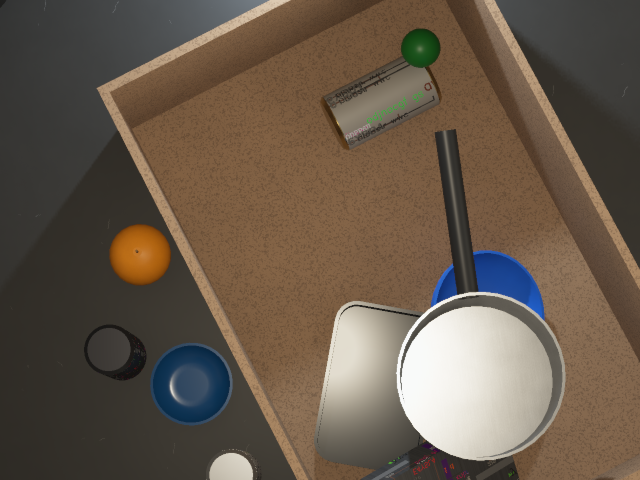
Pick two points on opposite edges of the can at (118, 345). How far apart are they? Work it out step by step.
Real size ~ 5.1 cm
Opposite edges: (104, 374), (126, 330)
Size in pixels = sqrt((126 - 104)**2 + (374 - 330)**2) = 49 px
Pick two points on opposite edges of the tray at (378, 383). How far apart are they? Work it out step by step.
Real size ~ 17.9 cm
Opposite edges: (363, 467), (392, 307)
Size in pixels = sqrt((392 - 363)**2 + (467 - 307)**2) = 163 px
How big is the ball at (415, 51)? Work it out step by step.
Real size ~ 4.2 cm
Opposite edges: (406, 61), (434, 34)
Size in pixels = sqrt((434 - 406)**2 + (61 - 34)**2) = 39 px
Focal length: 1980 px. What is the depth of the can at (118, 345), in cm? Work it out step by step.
Depth = focal length * real size / size in pixels = 1980 * 5.1 / 49 = 206.1 cm
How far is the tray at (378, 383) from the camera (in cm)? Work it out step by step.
Depth = focal length * real size / size in pixels = 1980 * 17.9 / 163 = 217.4 cm
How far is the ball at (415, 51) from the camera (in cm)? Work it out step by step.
Depth = focal length * real size / size in pixels = 1980 * 4.2 / 39 = 213.2 cm
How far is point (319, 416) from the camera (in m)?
2.149
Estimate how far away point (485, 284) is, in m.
2.181
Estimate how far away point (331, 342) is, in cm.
215.8
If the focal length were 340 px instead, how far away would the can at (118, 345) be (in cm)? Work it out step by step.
Depth = focal length * real size / size in pixels = 340 * 5.1 / 49 = 35.4 cm
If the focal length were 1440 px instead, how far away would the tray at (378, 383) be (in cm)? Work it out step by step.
Depth = focal length * real size / size in pixels = 1440 * 17.9 / 163 = 158.1 cm
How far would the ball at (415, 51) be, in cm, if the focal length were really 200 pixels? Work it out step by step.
Depth = focal length * real size / size in pixels = 200 * 4.2 / 39 = 21.5 cm
